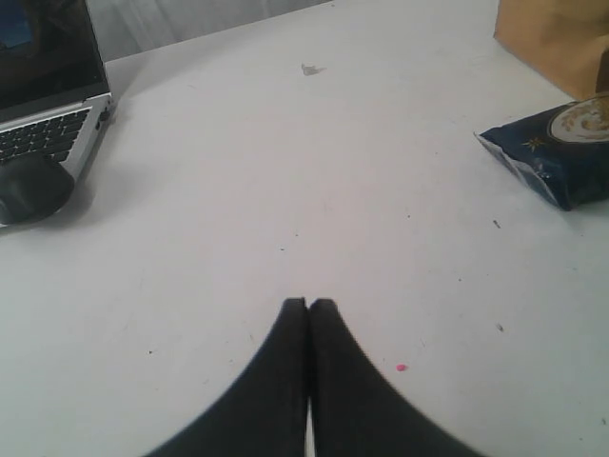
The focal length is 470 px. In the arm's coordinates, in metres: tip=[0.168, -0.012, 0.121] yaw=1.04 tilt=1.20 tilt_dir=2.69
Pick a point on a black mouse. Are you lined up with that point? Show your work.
Black mouse: pixel (33, 186)
Going straight down, the gripper lands: below the image
Offset right in the image ≈ -0.265 m
Offset up in the image ≈ 0.252 m
Image right, in the arm's axes = (cos(yaw), sin(yaw)) = (cos(1.04), sin(1.04)) = (0.506, 0.862)
Image up, in the arm's axes = (-sin(yaw), cos(yaw)) = (-0.862, 0.506)
Move = offset right × image right + offset up × image up = -0.265 × (0.506, 0.862) + 0.252 × (-0.862, 0.506) = (-0.351, -0.101) m
Target = tip + move = (0.168, -0.012) + (-0.351, -0.101) = (-0.183, -0.113) m
Length of the move = √((-0.351)² + (-0.101)²) = 0.365 m
Lined up (within 0.02 m)? 0.365 ≥ 0.02, so no
